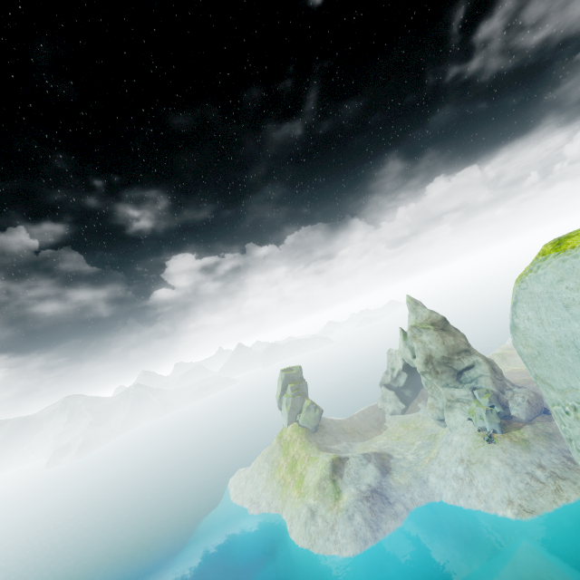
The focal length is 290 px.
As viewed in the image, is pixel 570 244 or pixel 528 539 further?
pixel 528 539

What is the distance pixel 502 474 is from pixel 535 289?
60425mm

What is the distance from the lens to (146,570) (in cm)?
7156

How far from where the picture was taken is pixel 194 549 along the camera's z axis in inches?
2623

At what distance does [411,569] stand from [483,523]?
12.9 m

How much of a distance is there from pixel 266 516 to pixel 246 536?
561 centimetres

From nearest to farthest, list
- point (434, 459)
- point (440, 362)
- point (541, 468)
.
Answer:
point (541, 468), point (434, 459), point (440, 362)

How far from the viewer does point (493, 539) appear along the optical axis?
137ft

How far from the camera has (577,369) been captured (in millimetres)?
2910

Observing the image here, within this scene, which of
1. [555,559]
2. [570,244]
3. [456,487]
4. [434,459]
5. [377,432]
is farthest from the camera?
[377,432]

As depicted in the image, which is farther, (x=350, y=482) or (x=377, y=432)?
(x=377, y=432)

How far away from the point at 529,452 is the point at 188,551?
7410 centimetres

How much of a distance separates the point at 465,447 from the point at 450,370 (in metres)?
16.4

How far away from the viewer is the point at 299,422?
251ft

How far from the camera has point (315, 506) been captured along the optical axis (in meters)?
54.4

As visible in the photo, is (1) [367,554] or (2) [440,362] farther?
(2) [440,362]

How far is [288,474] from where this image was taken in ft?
223

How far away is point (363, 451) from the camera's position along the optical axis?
67.4 m

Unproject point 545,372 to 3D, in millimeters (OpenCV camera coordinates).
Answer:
(2916, 948, 3314)

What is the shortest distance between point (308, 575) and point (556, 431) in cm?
4916

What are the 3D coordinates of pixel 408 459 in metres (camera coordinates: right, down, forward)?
(24.79, 35.42, 60.78)

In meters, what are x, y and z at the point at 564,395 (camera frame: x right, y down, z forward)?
(3.00, 1.15, 3.17)

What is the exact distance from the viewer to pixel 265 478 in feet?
238
